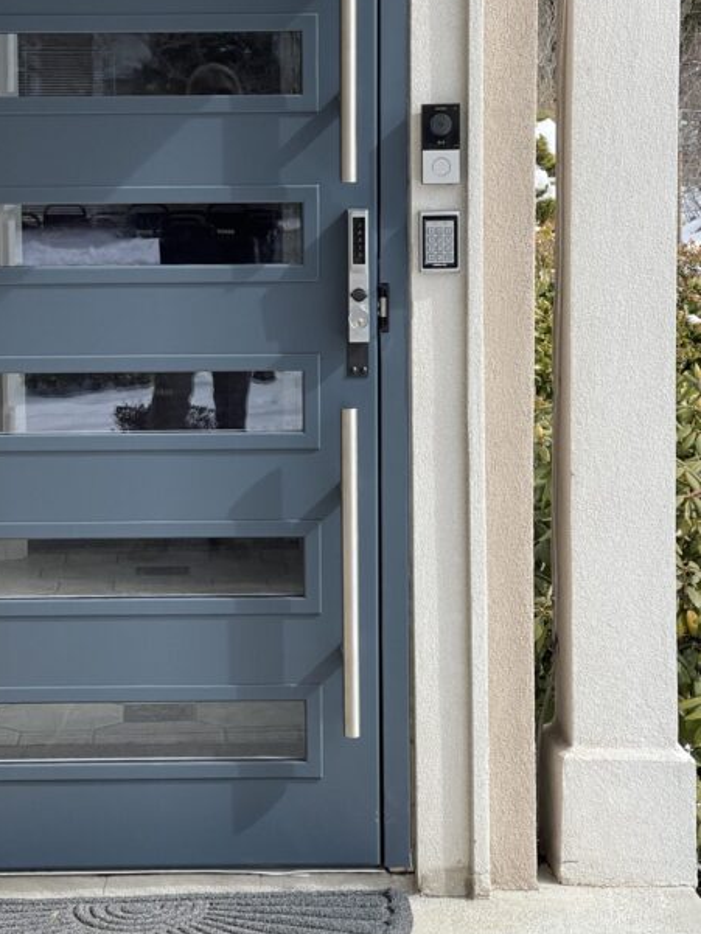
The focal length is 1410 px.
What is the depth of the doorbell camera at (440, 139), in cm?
293.6
